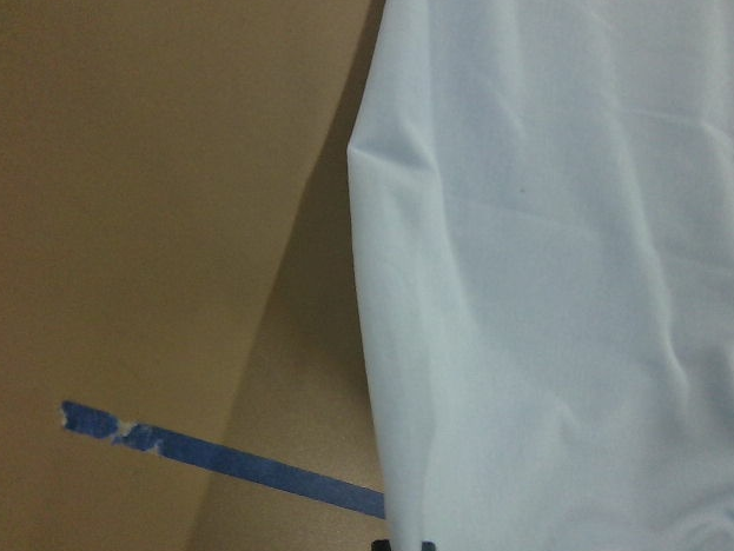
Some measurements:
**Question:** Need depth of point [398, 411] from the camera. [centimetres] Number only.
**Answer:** 18.0

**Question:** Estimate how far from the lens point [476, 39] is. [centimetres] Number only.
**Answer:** 21.3

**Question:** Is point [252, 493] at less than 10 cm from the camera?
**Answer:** nope

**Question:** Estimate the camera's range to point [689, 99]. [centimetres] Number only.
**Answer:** 23.5

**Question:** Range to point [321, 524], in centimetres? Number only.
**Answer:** 21.2

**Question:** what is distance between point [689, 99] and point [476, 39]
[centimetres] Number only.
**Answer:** 10.0

